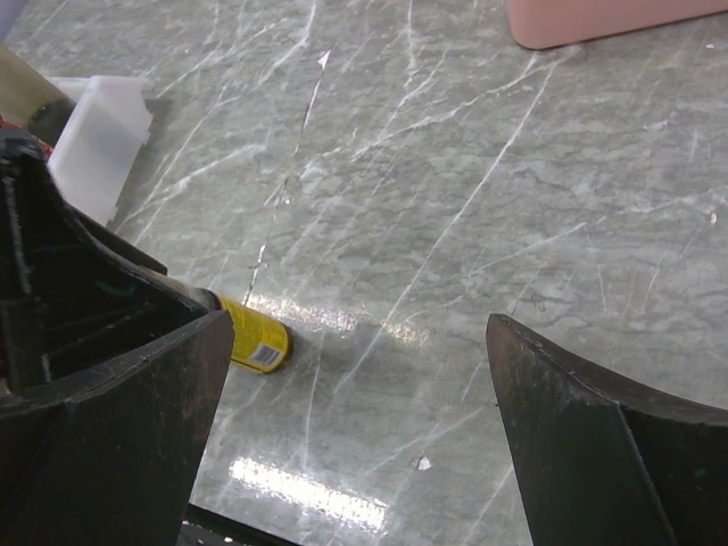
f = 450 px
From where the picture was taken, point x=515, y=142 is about 36.6 centimetres away.
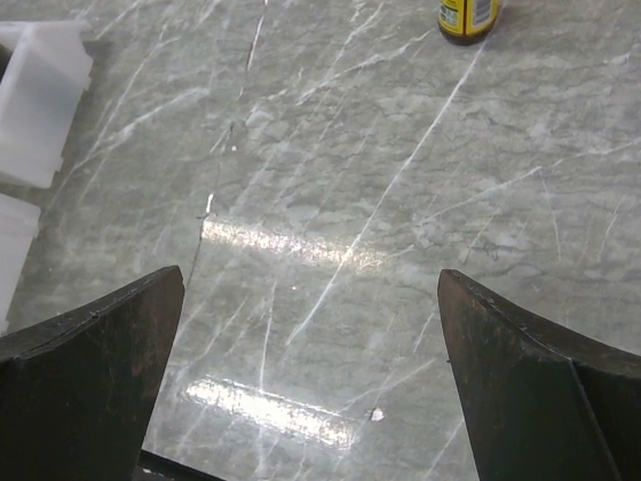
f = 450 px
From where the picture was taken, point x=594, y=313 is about 28.8 centimetres away.
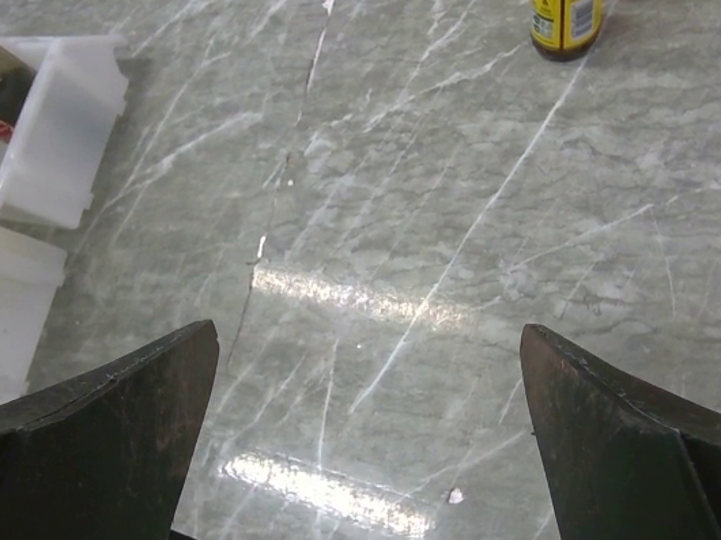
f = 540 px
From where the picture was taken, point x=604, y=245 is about 31.5 centimetres away.
